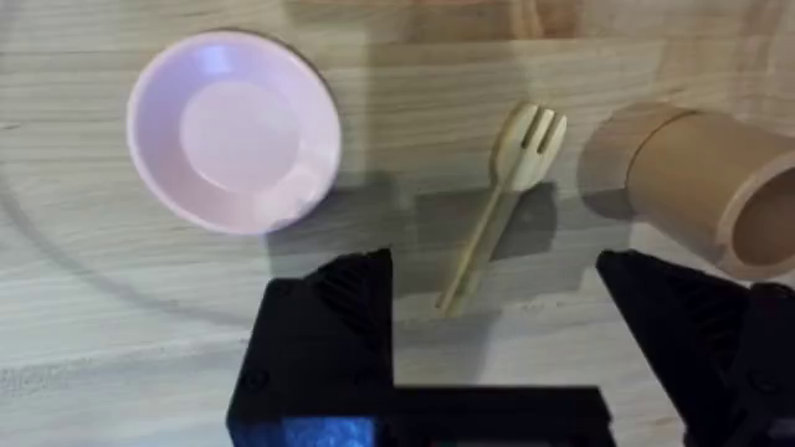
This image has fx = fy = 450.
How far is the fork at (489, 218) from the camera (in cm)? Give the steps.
Real span ≈ 11.5 cm
Edges: (443, 313), (545, 108)
Apparent span = √((545 - 443)² + (313 - 108)²) = 229 px
Depth = focal length · real span / apparent span = 450 · 11.5 / 229 = 22.6 cm
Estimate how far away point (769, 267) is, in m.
0.189
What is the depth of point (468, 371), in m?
0.264
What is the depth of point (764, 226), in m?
0.201
